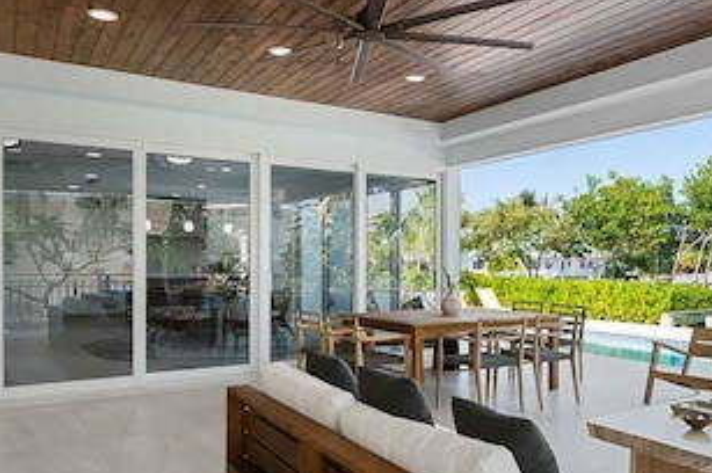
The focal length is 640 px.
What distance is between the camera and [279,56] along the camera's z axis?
5.56 m

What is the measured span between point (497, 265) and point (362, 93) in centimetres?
1155

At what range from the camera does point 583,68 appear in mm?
5784

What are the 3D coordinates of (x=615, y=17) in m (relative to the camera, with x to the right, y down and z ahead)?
(1.87, -1.55, 4.48)

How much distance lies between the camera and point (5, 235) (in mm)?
5964

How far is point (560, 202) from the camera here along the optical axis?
17547mm

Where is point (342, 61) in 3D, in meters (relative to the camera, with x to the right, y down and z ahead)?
(-0.08, -1.49, 5.64)

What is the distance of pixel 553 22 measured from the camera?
4606 mm

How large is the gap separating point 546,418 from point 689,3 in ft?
10.4

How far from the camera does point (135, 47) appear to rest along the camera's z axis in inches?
215

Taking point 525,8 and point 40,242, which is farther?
point 40,242

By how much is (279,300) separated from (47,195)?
247 cm

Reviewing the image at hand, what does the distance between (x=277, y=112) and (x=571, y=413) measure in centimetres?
432

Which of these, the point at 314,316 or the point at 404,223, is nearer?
the point at 314,316

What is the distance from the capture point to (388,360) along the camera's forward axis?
5780mm

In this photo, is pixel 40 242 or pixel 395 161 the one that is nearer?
pixel 40 242

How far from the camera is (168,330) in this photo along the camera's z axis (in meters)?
6.61

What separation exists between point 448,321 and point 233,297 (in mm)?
2548

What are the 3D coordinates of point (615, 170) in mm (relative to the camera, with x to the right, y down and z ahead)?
(6876, -1718, 16252)

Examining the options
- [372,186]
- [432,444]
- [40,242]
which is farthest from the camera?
[372,186]

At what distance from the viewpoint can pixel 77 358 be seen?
6209 millimetres

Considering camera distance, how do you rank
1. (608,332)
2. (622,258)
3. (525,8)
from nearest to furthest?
(525,8) → (608,332) → (622,258)

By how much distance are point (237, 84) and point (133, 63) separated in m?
0.99
